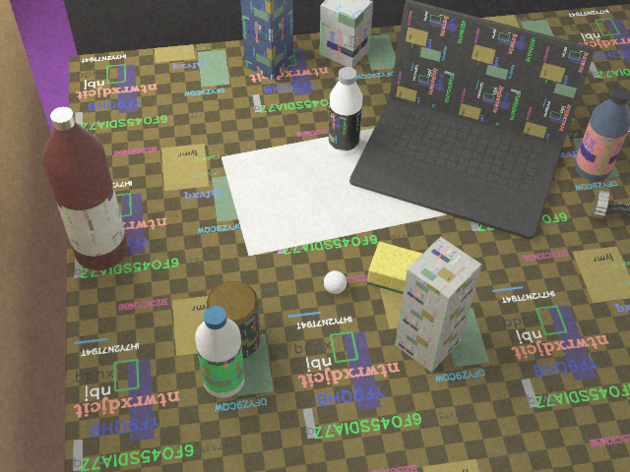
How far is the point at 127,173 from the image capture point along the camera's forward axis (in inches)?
62.83

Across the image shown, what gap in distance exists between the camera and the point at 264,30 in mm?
1656

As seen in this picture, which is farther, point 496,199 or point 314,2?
point 314,2

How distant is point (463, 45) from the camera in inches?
62.09

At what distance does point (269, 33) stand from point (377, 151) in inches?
11.62

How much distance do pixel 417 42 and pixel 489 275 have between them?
17.31 inches

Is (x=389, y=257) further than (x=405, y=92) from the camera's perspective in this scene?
No

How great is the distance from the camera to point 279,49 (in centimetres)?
170.5

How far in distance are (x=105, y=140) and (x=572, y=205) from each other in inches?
32.87

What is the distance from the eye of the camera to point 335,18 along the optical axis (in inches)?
66.71

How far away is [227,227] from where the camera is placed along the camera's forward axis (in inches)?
60.08

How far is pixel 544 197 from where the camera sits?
1.56 m

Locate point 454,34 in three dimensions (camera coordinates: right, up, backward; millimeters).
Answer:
(241, 348, -1571)

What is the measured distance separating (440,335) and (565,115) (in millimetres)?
535

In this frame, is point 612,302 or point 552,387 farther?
point 612,302

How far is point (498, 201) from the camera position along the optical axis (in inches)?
61.09

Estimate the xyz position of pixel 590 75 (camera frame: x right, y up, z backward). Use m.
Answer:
(0.534, 0.313, -1.763)

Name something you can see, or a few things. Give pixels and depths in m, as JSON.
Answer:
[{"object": "bottle", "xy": [604, 137], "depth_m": 1.513}]
